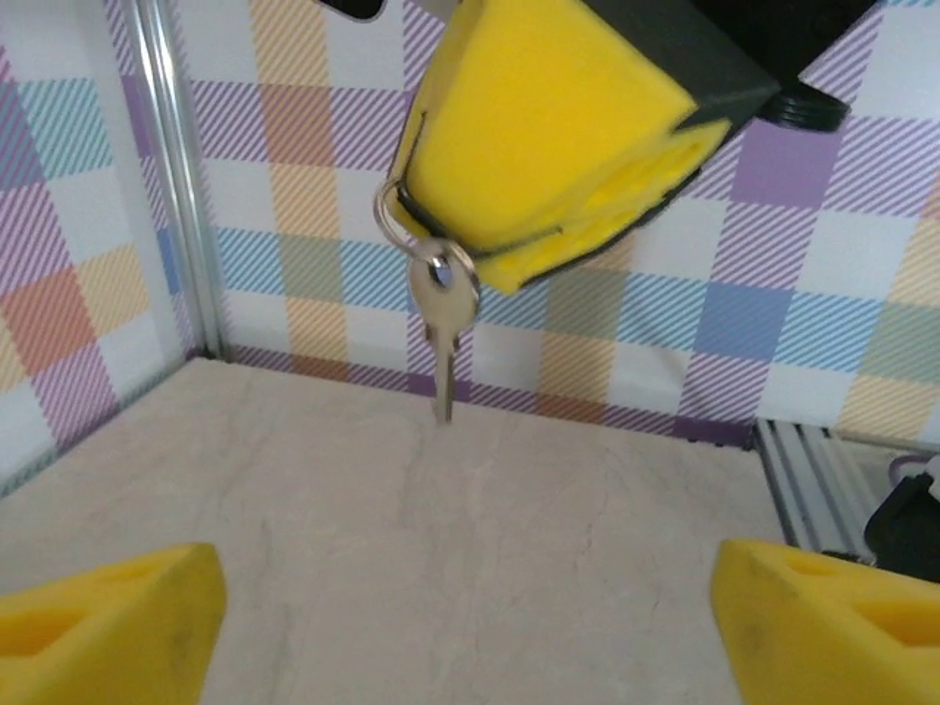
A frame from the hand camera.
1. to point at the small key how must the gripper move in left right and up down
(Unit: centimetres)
left: 0.3 cm, then up: 4.2 cm
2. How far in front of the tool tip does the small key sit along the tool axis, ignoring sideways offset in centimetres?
1.1 cm
